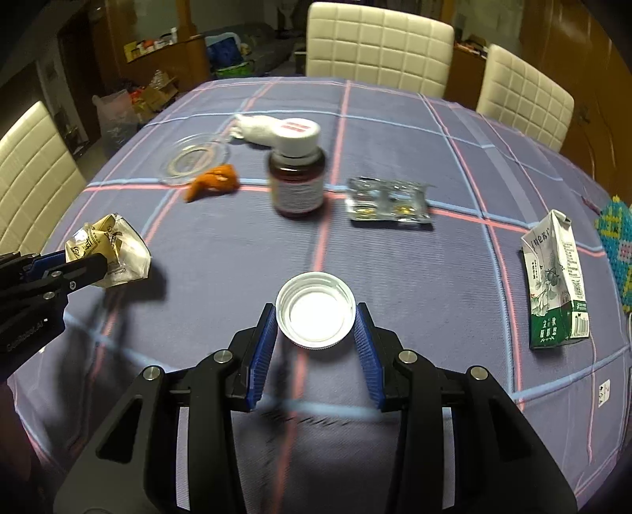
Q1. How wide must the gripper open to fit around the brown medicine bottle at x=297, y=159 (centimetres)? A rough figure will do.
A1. roughly 4 centimetres

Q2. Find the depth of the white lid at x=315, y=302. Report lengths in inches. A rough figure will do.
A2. roughly 5 inches

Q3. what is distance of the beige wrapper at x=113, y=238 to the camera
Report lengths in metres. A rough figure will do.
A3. roughly 0.12 metres

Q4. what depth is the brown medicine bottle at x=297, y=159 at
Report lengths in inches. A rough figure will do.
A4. roughly 6 inches

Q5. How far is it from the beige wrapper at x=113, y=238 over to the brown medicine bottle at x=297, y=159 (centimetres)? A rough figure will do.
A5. roughly 14 centimetres

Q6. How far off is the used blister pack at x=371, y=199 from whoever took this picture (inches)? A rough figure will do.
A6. roughly 8 inches

